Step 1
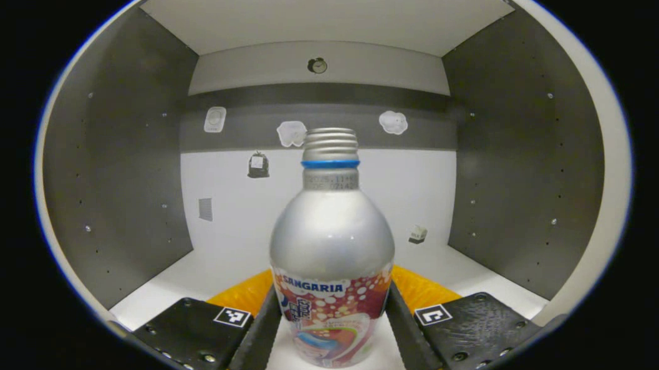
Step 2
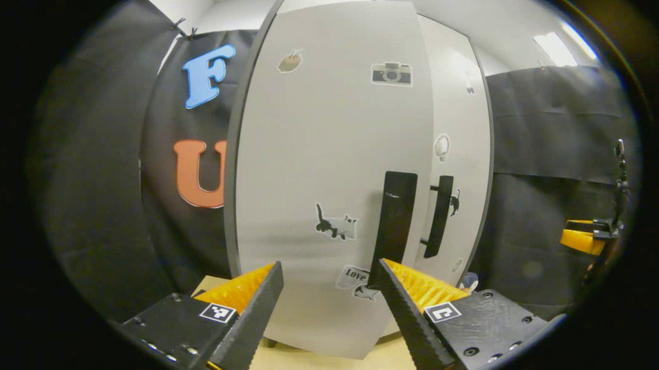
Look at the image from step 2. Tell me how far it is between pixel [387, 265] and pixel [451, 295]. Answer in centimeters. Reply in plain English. My estimate is 5.8 centimetres.
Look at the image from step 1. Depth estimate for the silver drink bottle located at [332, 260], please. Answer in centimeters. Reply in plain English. About 6.7 centimetres.
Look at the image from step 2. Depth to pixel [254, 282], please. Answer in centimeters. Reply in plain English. Somewhere near 10.8 centimetres.
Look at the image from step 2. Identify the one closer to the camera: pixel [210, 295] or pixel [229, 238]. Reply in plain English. Looks like pixel [210, 295].
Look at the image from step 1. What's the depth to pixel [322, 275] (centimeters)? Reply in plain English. The camera is 6.6 centimetres from pixel [322, 275].
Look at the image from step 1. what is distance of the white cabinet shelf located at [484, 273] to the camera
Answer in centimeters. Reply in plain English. Around 19.3 centimetres.
